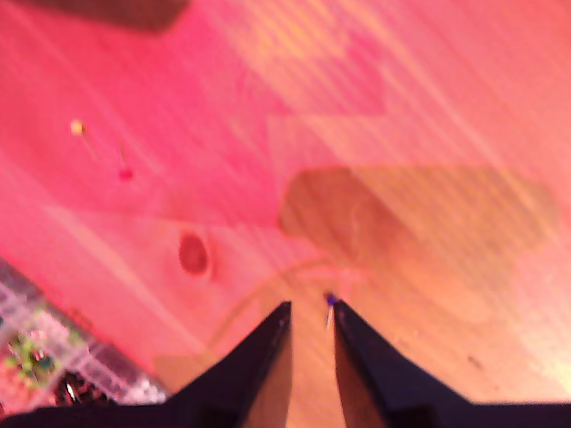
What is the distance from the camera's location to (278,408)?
10.7 cm

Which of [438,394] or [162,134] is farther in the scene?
[162,134]

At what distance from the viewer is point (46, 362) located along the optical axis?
17.5 centimetres

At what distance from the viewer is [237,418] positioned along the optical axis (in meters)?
0.074

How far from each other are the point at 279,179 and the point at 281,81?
0.033 m

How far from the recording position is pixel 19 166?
172 millimetres

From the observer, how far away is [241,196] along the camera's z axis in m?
0.165

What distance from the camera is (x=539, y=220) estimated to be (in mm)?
155

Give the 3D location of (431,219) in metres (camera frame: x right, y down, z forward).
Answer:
(0.051, 0.002, 0.159)

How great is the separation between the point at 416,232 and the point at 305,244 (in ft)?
0.131

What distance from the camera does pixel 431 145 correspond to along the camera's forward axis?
154mm

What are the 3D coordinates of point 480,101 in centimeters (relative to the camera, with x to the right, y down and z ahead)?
(6.5, -3.7, 15.0)

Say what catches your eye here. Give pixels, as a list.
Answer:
- blue pin [329, 299]

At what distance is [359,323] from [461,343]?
73 millimetres

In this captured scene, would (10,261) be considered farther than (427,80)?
Yes

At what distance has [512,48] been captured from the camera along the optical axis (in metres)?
0.146

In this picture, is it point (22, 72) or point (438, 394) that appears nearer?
point (438, 394)

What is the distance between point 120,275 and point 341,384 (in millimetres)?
99
